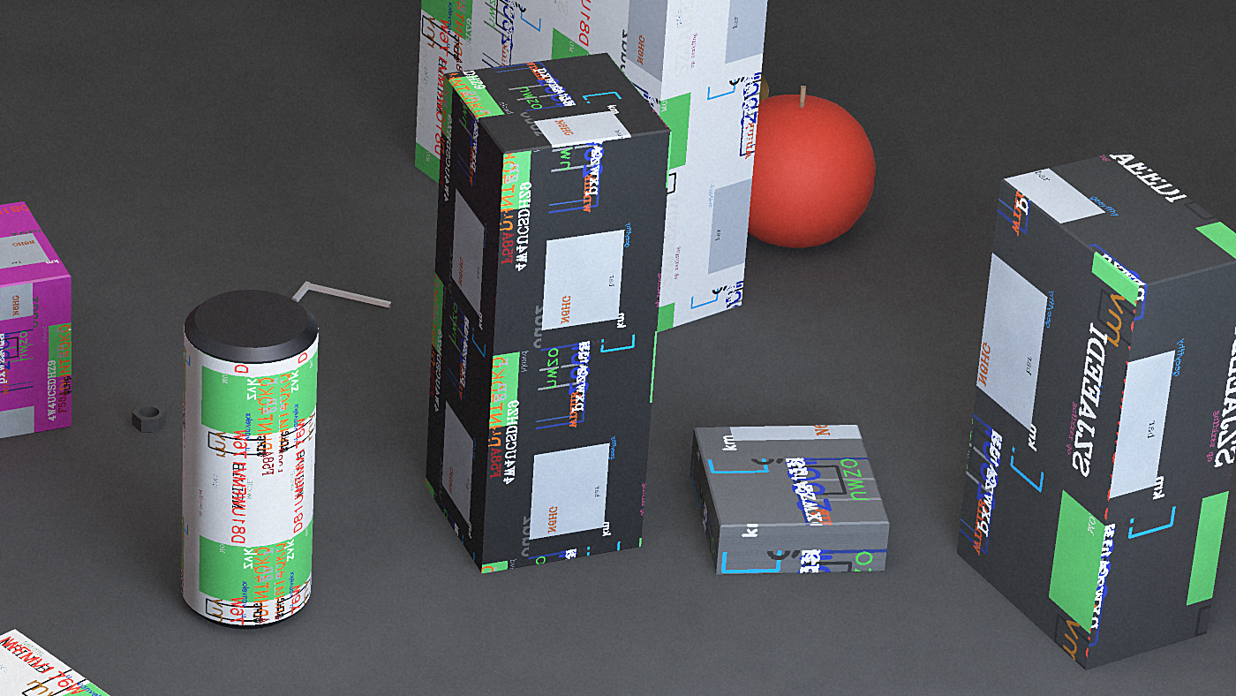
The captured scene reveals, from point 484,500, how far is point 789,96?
0.34m

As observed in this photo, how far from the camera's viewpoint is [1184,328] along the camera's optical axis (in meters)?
1.75

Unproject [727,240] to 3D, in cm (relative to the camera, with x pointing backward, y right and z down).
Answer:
(-202.6, 5.0, -4.9)

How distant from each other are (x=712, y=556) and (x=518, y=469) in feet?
0.32

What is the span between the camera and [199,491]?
177.5 centimetres

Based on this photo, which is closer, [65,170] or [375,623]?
[375,623]

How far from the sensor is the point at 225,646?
179.4 centimetres

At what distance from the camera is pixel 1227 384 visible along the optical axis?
1775 millimetres

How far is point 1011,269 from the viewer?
179.8 cm

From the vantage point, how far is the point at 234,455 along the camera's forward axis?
1758 mm

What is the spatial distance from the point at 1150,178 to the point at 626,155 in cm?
21.5

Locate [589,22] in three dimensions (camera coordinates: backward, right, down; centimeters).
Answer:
(-198.9, -1.3, -14.6)

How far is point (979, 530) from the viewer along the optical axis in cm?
186.4

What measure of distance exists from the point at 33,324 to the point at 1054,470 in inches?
17.36

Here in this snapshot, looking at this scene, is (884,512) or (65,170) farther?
(65,170)

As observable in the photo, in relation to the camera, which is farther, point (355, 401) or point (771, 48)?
point (771, 48)

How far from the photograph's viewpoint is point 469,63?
2.08 m

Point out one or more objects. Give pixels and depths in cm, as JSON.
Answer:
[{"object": "box", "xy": [546, 309], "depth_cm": 179.3}]
